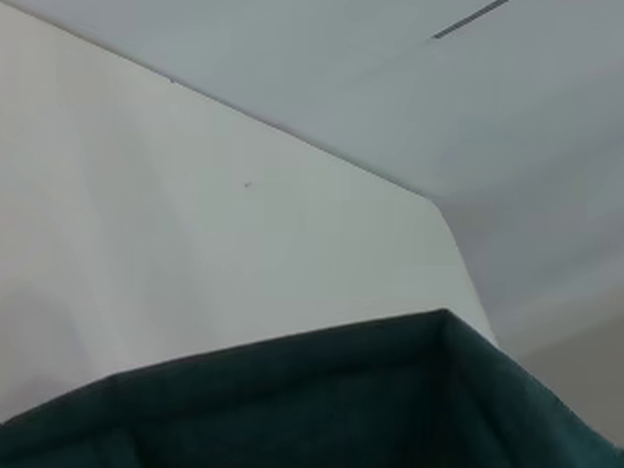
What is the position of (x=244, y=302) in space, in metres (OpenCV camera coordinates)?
(-0.031, 0.031, 0.561)

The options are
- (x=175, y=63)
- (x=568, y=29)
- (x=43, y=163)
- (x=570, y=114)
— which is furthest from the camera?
(x=570, y=114)

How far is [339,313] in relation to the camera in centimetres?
65.5

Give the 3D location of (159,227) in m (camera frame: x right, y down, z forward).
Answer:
(-0.065, -0.003, 0.520)

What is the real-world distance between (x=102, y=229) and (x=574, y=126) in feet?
1.473

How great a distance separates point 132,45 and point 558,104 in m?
0.336

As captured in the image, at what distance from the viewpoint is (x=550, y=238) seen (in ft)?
3.626

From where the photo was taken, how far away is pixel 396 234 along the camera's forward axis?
31.26 inches

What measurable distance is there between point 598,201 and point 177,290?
60.7cm

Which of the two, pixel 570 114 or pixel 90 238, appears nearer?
pixel 90 238

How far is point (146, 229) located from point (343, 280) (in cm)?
19.0

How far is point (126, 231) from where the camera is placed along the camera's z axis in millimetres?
496

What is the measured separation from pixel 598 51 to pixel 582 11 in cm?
6.6

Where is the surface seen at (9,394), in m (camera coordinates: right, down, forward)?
(-0.095, 0.050, 0.388)

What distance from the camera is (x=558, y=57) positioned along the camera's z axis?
0.718 meters

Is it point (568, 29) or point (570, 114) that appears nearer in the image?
point (568, 29)

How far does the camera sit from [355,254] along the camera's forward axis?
714 mm

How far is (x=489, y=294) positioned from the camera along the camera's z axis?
125.3 centimetres

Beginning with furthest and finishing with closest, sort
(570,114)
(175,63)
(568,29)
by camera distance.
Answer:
(570,114), (568,29), (175,63)

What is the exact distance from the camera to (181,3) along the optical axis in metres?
0.531

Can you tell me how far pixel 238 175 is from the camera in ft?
2.021

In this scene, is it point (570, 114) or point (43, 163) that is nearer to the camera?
point (43, 163)

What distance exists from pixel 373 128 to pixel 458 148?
0.328 ft
